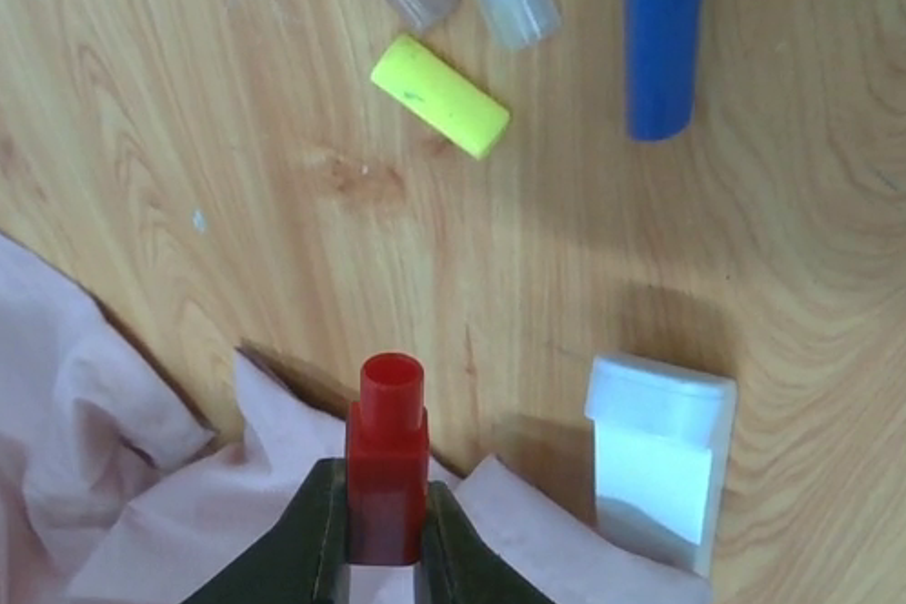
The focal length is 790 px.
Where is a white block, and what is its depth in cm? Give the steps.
Position in the image: (659, 461)
Endpoints: (594, 455), (723, 476)
Span in pixels = √((723 − 594)² + (476 − 455)²) = 131 px
Physical span ≈ 3.1 cm
Distance from the camera = focal length × physical span ÷ span in pixels = 790 × 3.1 ÷ 131 = 18.7 cm
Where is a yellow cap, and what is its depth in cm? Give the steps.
Position in the image: (439, 95)
Endpoints: (383, 52), (498, 139)
Span in pixels = √((498 − 383)² + (139 − 52)²) = 144 px
Physical span ≈ 3.1 cm
Distance from the camera = focal length × physical span ÷ span in pixels = 790 × 3.1 ÷ 144 = 17.0 cm
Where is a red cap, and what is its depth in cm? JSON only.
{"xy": [388, 452], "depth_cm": 10.9}
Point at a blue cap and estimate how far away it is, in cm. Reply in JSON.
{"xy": [663, 42], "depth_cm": 13.6}
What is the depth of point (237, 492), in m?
0.324
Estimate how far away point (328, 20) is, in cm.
18.3
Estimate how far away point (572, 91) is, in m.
0.161
